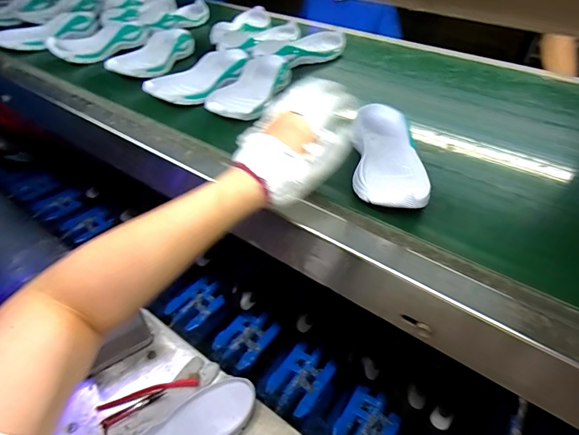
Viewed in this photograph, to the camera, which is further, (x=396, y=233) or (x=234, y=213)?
(x=396, y=233)

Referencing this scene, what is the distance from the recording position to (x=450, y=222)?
1.427ft

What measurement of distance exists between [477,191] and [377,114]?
0.172m

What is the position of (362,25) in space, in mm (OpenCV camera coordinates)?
(258, -682, 1305)

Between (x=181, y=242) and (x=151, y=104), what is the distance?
43.0 cm

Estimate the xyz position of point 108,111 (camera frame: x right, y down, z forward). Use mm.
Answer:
(-300, -175, 608)

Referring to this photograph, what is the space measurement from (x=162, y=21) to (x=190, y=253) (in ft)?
2.440

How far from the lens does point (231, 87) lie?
2.039ft

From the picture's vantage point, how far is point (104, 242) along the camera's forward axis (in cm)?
31.4

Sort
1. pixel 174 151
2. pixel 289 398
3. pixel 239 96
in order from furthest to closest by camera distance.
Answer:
pixel 289 398
pixel 239 96
pixel 174 151

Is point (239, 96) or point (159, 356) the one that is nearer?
point (239, 96)

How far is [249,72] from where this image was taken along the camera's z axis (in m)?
0.667

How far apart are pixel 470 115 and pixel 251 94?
1.233 ft

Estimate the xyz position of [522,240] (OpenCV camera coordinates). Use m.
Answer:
(0.260, 0.026, 0.410)

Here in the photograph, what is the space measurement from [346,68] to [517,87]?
1.103 ft

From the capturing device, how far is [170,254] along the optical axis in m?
0.329

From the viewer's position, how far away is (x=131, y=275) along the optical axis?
0.311m

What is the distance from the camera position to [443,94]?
69.2 centimetres

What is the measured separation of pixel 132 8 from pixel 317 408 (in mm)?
1079

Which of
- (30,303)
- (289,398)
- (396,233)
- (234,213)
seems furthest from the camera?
(289,398)

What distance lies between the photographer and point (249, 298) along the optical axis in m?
0.780

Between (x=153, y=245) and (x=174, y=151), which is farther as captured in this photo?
(x=174, y=151)

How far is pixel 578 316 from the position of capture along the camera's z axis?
13.06 inches
